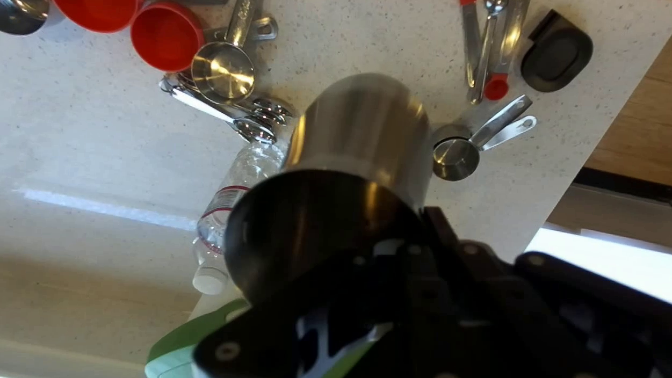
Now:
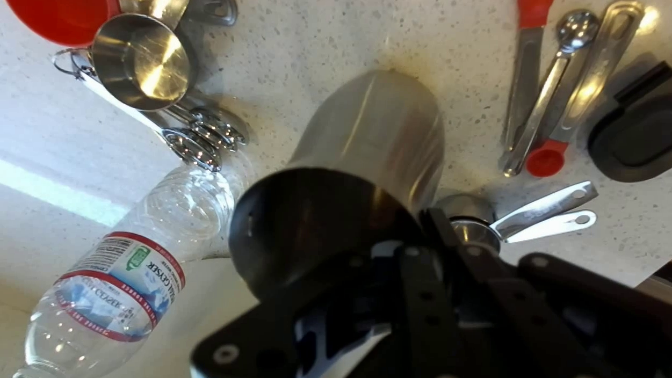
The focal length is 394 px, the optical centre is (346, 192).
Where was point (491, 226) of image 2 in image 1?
[469, 140]
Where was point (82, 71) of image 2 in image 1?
[175, 89]
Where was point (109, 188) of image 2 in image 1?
[192, 175]
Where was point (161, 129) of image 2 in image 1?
[232, 119]
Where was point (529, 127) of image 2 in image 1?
[481, 68]
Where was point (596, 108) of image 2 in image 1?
[521, 47]
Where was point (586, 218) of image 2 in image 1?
[530, 121]
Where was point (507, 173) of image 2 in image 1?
[473, 102]
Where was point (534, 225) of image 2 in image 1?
[497, 133]
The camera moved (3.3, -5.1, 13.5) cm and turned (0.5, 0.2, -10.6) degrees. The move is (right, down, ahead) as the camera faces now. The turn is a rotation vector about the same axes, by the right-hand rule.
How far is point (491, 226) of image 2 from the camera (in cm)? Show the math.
Same point in image 1: (469, 140)
Lens distortion: small
With the camera's turn undone = (469, 140) rotated by (-0.5, -0.2, 10.6) degrees = (475, 167)
Shift in y = 167 - 226 = -59 px
Pixels from centre = 167 - 192 = -25 px
Depth = (focal length * move down - pixels from centre * move ahead) / shift = (394 * (-5.1) - (-25) * 13.5) / (-59) = (-2009.4 - (-337.5)) / (-59) = -1671.9 / (-59) = 28.3 cm
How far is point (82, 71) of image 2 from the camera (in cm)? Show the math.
Same point in image 1: (175, 89)
Lens distortion: small
With the camera's turn undone = (175, 89) rotated by (-0.5, -0.2, 10.6) degrees = (195, 63)
Shift in x = 195 - 82 = 113 px
Pixels from centre = 195 - 346 = -151 px
Depth = (focal length * move right - pixels from centre * move ahead) / shift = (394 * 3.3 - (-151) * 13.5) / 113 = (1300.2 - (-2038.5)) / 113 = 3338.7 / 113 = 29.5 cm
